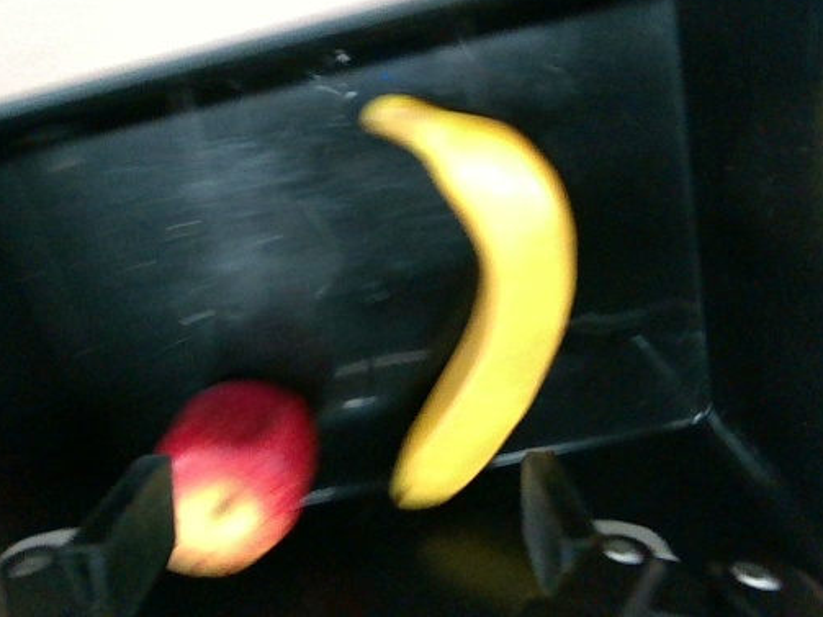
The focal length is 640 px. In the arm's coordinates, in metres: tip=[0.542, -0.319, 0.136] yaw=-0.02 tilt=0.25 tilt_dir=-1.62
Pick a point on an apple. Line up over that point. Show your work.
Apple: at (242, 477)
Going straight down, the gripper lands at: (372, 267)
Error right in the image: about -0.053 m
Error up in the image: about -0.064 m
Image right, in the arm's axes = (cos(yaw), sin(yaw)) = (cos(-0.02), sin(-0.02)) = (1.000, -0.020)
Image up, in the arm's axes = (-sin(yaw), cos(yaw)) = (0.020, 1.000)
Move = error right * image right + error up * image up = -0.053 * (1.000, -0.020) + (-0.064) * (0.020, 1.000) = (-0.054, -0.063) m
Goal = tip + move = (0.542, -0.319) + (-0.054, -0.063) = (0.488, -0.382) m
Distance to move = sqrt((-0.054)^2 + (-0.063)^2) = 0.083 m
Already lined up (within 0.02 m)? 0.083 >= 0.02, so no
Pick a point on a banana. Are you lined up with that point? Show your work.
Banana: at (499, 318)
Going straight down, the gripper lands at: (372, 267)
Error right in the image: about 0.053 m
Error up in the image: about -0.008 m
Image right, in the arm's axes = (cos(yaw), sin(yaw)) = (cos(-0.02), sin(-0.02)) = (1.000, -0.020)
Image up, in the arm's axes = (-sin(yaw), cos(yaw)) = (0.020, 1.000)
Move = error right * image right + error up * image up = 0.053 * (1.000, -0.020) + (-0.008) * (0.020, 1.000) = (0.053, -0.009) m
Goal = tip + move = (0.542, -0.319) + (0.053, -0.009) = (0.595, -0.328) m
Distance to move = sqrt(0.053^2 + (-0.009)^2) = 0.054 m
Lined up (within 0.02 m)? 0.054 >= 0.02, so no
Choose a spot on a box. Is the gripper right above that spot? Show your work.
Box: at (781, 243)
Going straight down, the gripper lands at: (372, 267)
Error right in the image: about 0.154 m
Error up in the image: about 0.029 m
Image right, in the arm's axes = (cos(yaw), sin(yaw)) = (cos(-0.02), sin(-0.02)) = (1.000, -0.020)
Image up, in the arm's axes = (-sin(yaw), cos(yaw)) = (0.020, 1.000)
Move = error right * image right + error up * image up = 0.154 * (1.000, -0.020) + 0.029 * (0.020, 1.000) = (0.155, 0.026) m
Goal = tip + move = (0.542, -0.319) + (0.155, 0.026) = (0.697, -0.293) m
Distance to move = sqrt(0.155^2 + 0.026^2) = 0.157 m
Lined up (within 0.02 m)? 0.157 >= 0.02, so no
